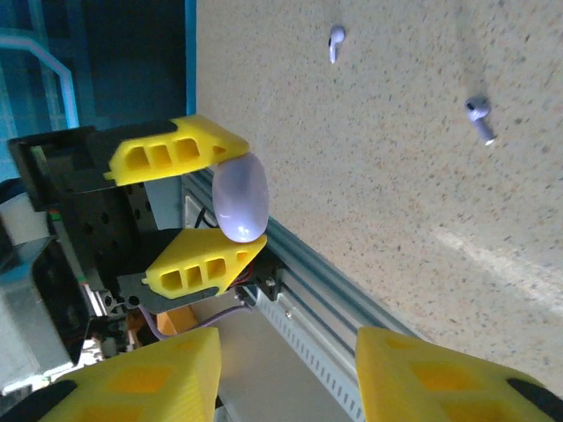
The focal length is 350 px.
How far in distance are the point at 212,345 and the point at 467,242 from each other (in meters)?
0.233

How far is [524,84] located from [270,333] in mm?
467

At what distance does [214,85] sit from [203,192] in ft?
0.696

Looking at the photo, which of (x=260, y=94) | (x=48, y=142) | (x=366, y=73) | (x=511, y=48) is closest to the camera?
(x=48, y=142)

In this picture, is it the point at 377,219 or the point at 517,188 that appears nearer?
the point at 517,188

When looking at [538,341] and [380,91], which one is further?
[380,91]

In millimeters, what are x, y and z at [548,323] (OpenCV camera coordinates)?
(172, 73, 219)

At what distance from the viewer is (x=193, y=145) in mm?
165

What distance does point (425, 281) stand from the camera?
293 mm

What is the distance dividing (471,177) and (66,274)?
0.255m

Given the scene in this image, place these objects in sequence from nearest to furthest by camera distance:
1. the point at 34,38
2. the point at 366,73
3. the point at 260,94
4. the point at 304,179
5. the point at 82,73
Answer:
the point at 366,73 < the point at 304,179 < the point at 260,94 < the point at 34,38 < the point at 82,73

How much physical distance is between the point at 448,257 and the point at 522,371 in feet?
0.296

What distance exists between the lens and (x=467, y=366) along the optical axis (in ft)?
0.218

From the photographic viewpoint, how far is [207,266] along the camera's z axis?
0.591 feet

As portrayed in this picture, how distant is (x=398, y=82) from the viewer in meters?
0.286

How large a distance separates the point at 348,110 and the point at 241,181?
21.0 cm

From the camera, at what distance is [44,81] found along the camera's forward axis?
1.944 ft

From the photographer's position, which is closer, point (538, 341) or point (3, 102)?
point (538, 341)

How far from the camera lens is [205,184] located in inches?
26.75

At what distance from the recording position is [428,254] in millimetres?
286

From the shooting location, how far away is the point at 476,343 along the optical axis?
0.262m

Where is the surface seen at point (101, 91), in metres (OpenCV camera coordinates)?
(-0.336, -0.224, 0.644)

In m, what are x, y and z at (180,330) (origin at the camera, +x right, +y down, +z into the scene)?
(-0.238, 0.282, 0.806)
